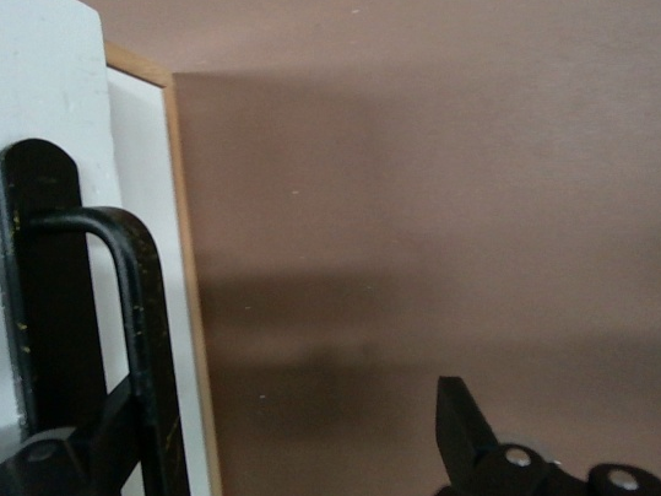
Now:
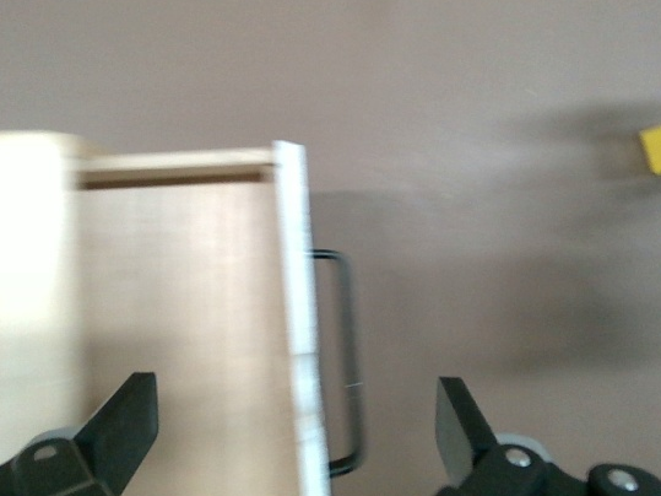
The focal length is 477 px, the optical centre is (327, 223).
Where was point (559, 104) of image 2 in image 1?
out of view
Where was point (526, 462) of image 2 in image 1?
on the gripper
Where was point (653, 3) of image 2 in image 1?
out of view
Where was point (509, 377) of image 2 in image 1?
out of view
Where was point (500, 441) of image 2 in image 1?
on the gripper
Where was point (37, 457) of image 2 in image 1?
on the gripper
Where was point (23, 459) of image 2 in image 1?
on the gripper
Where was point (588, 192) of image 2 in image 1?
out of view
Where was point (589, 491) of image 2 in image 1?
on the gripper
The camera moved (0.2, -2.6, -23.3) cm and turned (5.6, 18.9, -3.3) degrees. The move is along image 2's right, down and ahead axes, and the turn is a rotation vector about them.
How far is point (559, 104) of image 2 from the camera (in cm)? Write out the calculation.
In image 1: out of view, so can't triangulate
Depth by eye ≈ 53.2 cm
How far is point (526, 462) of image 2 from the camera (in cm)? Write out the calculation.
In image 1: it moves with the camera, so can't triangulate
Depth by eye ≈ 10.3 cm
